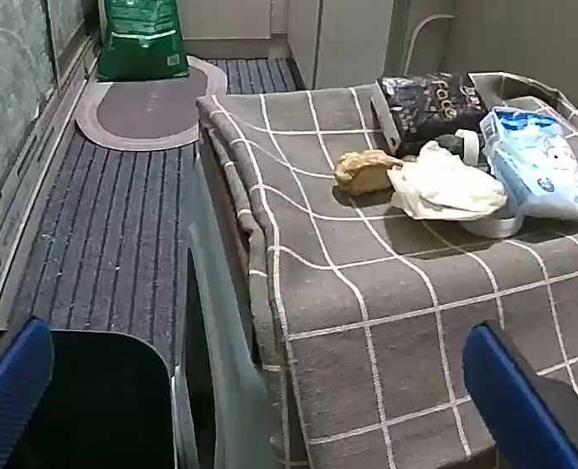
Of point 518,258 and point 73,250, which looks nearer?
point 518,258

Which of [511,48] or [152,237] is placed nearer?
[511,48]

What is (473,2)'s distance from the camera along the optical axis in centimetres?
55.5

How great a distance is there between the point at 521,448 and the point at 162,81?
4.748 ft

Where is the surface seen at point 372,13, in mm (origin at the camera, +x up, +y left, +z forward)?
(337, -133, 738)

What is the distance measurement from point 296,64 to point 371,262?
1.29m

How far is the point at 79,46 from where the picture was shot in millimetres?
1279

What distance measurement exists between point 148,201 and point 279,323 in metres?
0.84

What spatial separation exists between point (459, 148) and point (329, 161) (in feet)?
0.27

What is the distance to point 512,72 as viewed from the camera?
1.625 feet

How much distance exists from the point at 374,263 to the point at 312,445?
8.8 centimetres

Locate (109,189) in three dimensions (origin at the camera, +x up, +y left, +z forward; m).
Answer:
(0.087, 0.366, 1.004)

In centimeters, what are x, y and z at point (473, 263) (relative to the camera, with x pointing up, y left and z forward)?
(-1.5, -8.5, 22.7)

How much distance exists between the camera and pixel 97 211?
37.24 inches

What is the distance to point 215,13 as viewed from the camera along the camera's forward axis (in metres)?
1.45

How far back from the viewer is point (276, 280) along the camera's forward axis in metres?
0.20

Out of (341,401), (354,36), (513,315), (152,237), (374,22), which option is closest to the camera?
(341,401)

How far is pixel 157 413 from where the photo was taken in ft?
1.49

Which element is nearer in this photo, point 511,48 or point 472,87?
point 472,87

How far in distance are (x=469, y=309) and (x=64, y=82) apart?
1.16 meters

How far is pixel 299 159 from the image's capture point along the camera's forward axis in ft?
1.00

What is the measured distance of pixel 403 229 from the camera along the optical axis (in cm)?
26.9

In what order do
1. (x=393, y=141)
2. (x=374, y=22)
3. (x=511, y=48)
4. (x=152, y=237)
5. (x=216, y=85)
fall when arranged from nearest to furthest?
(x=393, y=141), (x=511, y=48), (x=374, y=22), (x=152, y=237), (x=216, y=85)
